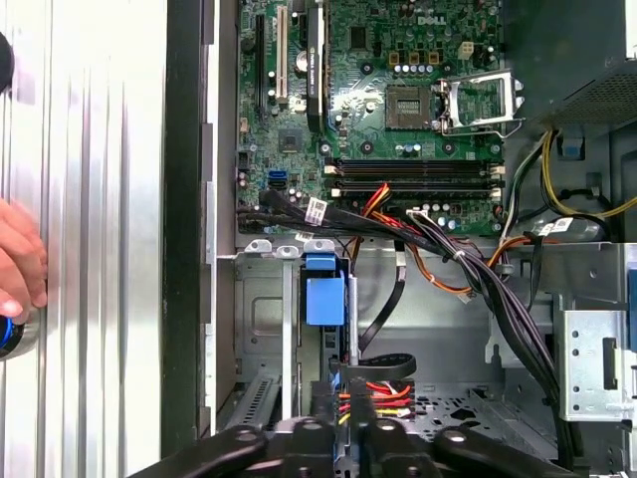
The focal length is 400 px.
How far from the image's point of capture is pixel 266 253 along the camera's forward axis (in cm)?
22.1

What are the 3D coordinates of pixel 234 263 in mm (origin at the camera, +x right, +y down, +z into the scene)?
(-77, 19, 372)

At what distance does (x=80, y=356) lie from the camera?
1.247ft

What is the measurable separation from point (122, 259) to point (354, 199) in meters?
0.23

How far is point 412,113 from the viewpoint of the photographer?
1.190 feet

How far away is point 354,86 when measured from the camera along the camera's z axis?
36.6cm

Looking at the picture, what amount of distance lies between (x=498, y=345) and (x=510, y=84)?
0.22m

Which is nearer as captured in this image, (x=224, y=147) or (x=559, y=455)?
(x=559, y=455)

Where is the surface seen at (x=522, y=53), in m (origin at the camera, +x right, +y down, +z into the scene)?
(0.177, -0.164, 0.337)

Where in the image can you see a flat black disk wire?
[387, 309]

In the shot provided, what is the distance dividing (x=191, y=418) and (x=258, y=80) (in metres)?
0.29

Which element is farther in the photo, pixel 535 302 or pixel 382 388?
pixel 535 302

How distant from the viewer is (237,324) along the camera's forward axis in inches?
14.62

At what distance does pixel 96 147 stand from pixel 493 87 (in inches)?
15.04

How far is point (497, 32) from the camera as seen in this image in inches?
14.38

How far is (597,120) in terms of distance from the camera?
328 millimetres

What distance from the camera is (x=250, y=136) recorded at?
1.196 ft

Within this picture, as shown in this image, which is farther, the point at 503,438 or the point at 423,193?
the point at 423,193
